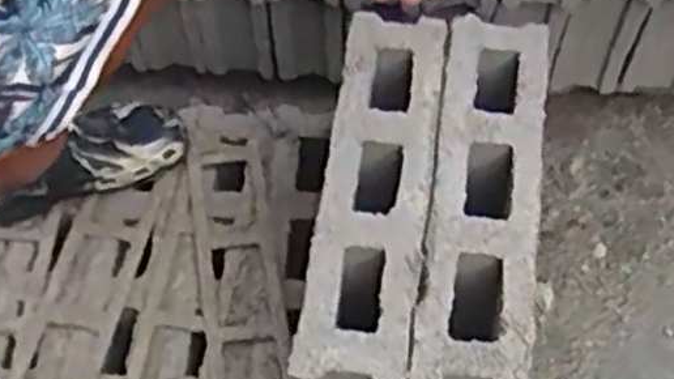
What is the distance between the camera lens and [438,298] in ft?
2.605

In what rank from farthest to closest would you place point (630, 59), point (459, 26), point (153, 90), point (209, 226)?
1. point (153, 90)
2. point (630, 59)
3. point (209, 226)
4. point (459, 26)

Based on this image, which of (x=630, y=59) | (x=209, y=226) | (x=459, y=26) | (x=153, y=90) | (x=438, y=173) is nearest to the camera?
(x=438, y=173)

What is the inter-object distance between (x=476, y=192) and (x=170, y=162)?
0.427 meters

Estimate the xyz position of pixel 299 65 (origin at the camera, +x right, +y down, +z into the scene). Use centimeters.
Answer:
(-5.5, -18.4, 140.3)

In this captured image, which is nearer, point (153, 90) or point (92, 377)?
point (92, 377)

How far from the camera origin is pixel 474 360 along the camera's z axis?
76.1 cm

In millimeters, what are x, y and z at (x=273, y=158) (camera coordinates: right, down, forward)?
(-77, -37, 1141)

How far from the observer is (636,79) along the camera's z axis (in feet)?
4.511

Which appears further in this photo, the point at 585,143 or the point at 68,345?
the point at 585,143

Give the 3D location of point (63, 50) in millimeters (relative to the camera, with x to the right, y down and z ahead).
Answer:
(-204, -104, 705)

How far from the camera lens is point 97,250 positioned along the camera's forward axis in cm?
107.6

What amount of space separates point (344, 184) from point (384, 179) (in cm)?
4.1

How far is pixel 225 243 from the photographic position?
3.513 ft

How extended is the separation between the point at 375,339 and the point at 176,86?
2.942ft

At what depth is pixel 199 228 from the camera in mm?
1086

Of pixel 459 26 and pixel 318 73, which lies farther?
pixel 318 73

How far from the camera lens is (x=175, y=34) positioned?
53.06 inches

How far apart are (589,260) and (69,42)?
88.3 cm

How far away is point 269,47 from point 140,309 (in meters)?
0.497

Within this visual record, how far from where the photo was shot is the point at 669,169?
1.435m

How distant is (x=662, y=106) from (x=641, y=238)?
0.802 ft

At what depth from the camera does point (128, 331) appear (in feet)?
3.341
